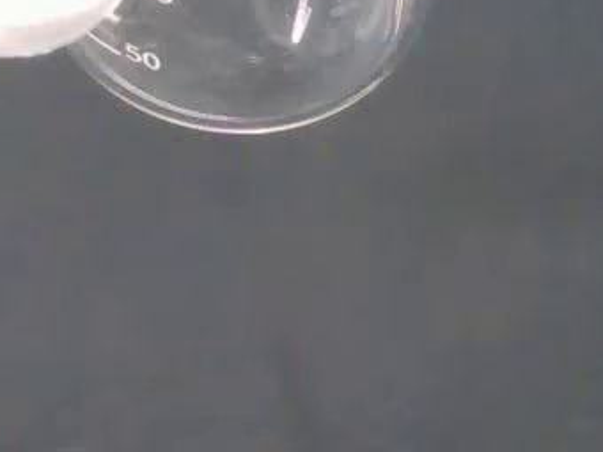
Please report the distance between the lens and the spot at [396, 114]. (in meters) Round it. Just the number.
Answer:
0.39
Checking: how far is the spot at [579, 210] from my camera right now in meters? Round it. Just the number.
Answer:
0.36
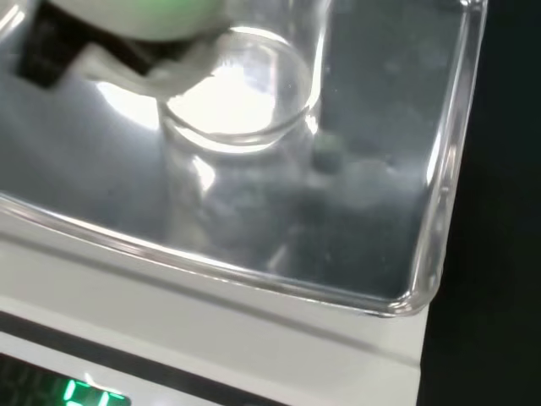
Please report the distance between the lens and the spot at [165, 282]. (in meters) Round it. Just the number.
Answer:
0.19
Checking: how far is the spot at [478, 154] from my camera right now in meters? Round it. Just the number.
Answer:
0.26
